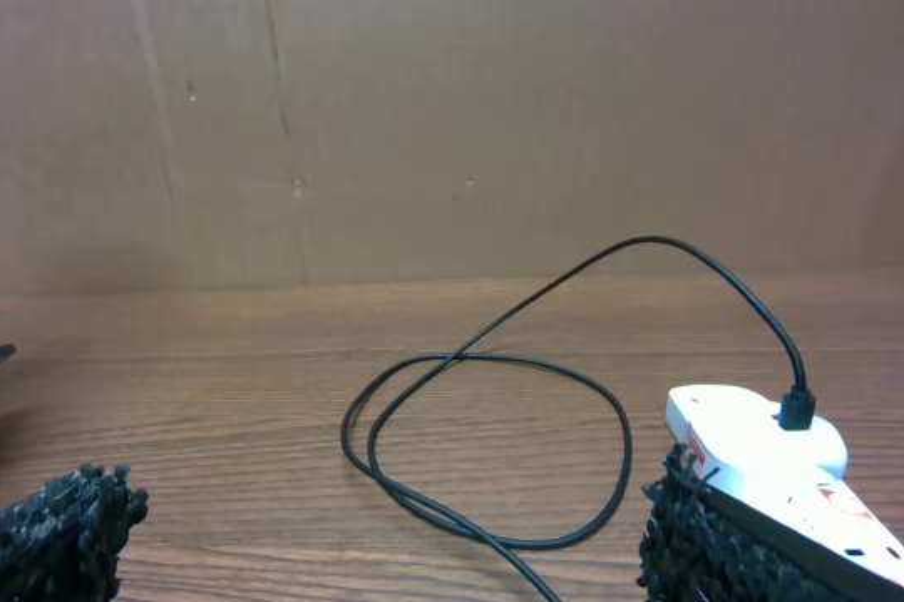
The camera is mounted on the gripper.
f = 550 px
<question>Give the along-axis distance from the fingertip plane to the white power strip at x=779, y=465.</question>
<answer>14.0 centimeters</answer>
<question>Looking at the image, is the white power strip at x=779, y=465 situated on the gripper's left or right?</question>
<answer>right</answer>
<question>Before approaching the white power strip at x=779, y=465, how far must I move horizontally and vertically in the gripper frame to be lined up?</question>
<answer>right: 19.2 centimeters, down: 11.7 centimeters</answer>
